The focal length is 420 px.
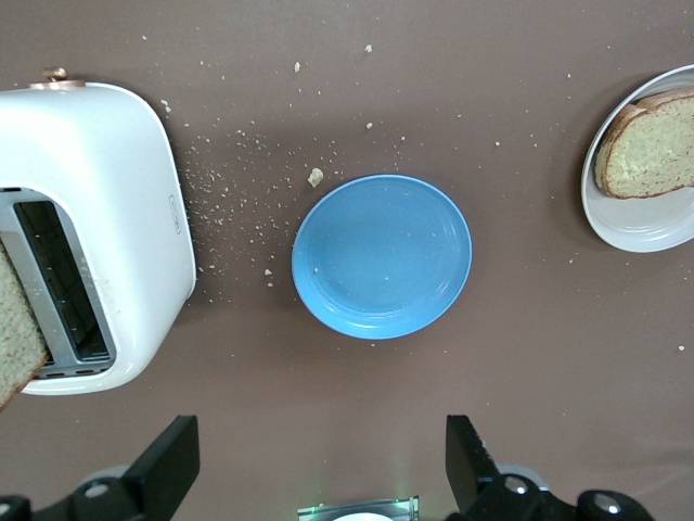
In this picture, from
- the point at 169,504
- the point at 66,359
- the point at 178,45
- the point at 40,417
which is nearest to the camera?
the point at 169,504

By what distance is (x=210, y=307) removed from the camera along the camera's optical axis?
0.49 meters

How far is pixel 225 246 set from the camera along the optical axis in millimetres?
461

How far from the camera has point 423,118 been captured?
0.42 metres

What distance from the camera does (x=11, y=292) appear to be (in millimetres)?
289

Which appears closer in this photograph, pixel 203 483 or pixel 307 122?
pixel 307 122

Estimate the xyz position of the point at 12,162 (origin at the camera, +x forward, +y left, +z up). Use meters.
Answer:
(0.253, 0.206, 0.063)

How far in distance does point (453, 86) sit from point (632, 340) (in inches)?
16.93

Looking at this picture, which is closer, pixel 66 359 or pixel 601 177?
pixel 66 359

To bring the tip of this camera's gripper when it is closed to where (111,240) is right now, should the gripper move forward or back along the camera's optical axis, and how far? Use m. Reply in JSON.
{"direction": "forward", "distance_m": 0.122}

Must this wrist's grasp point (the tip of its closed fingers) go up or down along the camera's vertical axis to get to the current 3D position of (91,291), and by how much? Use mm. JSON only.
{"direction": "up", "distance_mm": 44}

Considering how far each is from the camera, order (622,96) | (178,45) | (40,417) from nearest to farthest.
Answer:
(178,45), (622,96), (40,417)

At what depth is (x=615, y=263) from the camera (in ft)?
1.69

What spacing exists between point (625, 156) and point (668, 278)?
0.679 feet

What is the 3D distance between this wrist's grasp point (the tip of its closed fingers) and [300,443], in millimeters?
480

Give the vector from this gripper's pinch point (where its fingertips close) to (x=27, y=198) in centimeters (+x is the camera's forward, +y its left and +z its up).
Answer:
(10.3, 19.7, 10.5)

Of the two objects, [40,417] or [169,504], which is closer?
[169,504]

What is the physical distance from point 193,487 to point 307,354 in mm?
297

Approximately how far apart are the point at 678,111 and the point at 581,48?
4.45 inches

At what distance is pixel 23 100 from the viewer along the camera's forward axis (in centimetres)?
25.8

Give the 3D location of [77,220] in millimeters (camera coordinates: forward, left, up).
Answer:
(272, 178, 29)

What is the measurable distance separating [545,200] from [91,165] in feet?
1.43

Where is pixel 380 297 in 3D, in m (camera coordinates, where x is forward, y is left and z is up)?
(0.500, -0.035, -0.039)

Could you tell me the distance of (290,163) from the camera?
1.404ft

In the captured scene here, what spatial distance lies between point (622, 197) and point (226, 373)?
0.51 meters

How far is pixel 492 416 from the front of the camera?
0.61 metres

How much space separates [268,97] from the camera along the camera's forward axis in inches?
15.72
